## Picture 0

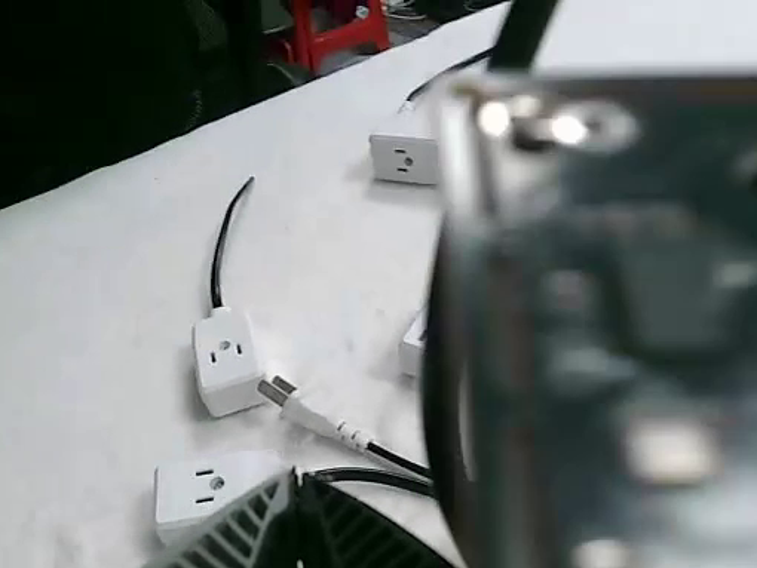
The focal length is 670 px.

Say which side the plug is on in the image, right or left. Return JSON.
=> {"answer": "left"}
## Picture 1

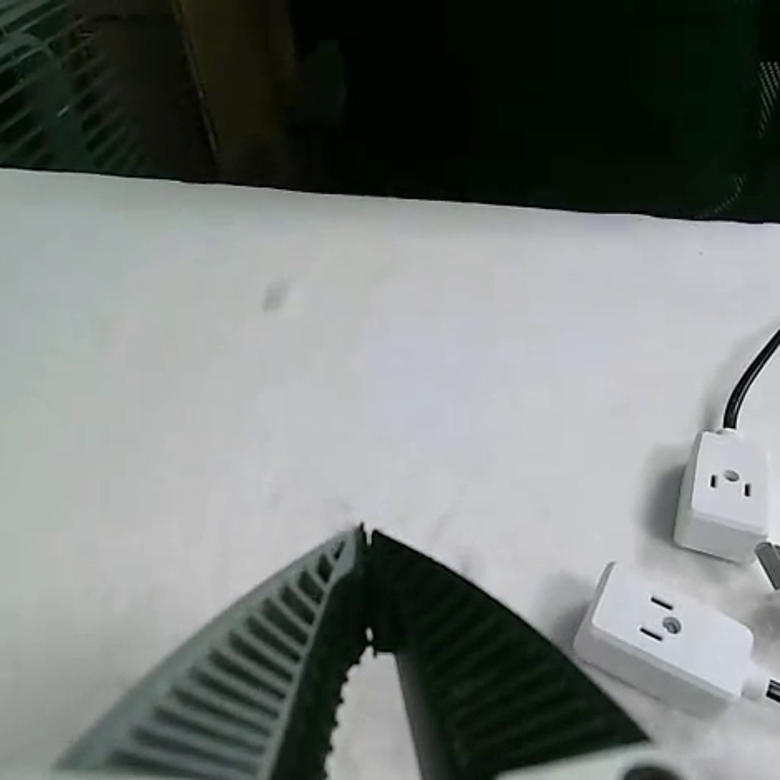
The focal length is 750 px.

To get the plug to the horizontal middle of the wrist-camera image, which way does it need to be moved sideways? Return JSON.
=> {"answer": "left"}
